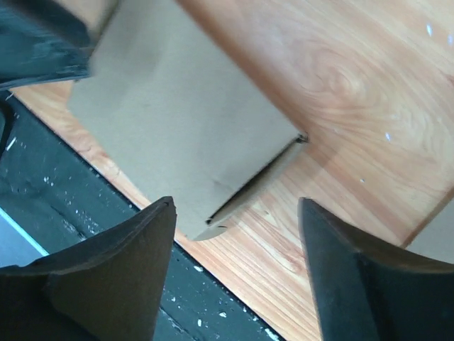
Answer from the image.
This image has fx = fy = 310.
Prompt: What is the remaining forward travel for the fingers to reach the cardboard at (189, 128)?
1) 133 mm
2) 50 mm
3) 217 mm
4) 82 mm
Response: 2

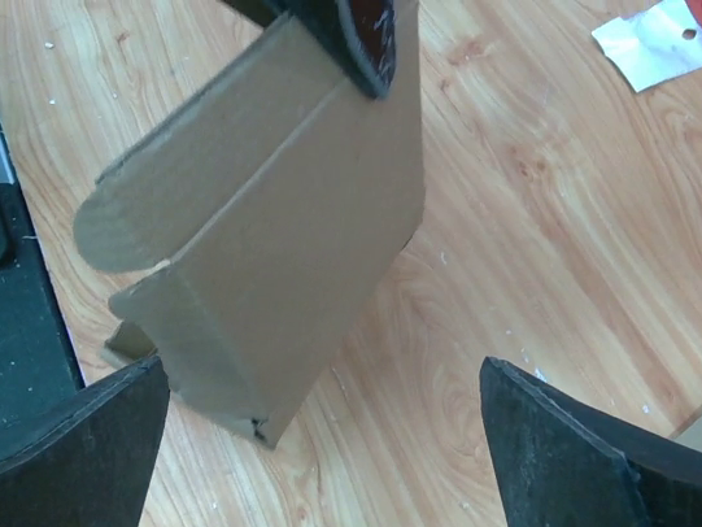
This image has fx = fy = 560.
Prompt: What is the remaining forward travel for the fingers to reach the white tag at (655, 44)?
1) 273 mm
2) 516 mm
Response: 1

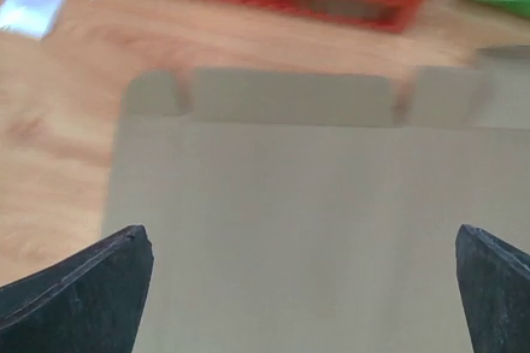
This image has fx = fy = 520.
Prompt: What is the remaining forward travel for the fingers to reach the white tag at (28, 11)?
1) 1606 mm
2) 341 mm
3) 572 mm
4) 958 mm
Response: 2

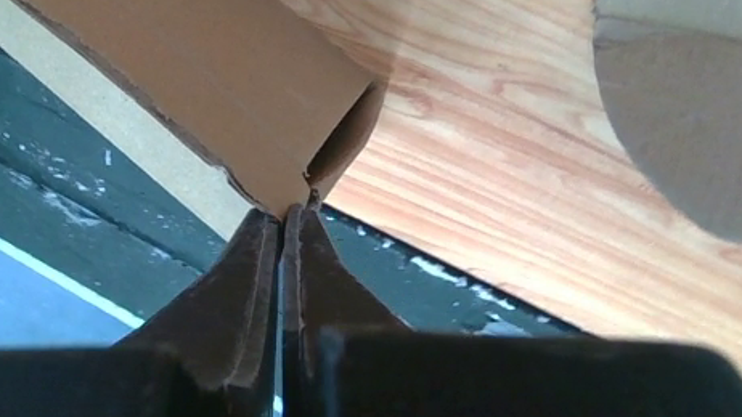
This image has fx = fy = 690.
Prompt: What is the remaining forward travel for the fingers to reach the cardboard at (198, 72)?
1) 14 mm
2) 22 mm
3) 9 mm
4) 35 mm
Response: 4

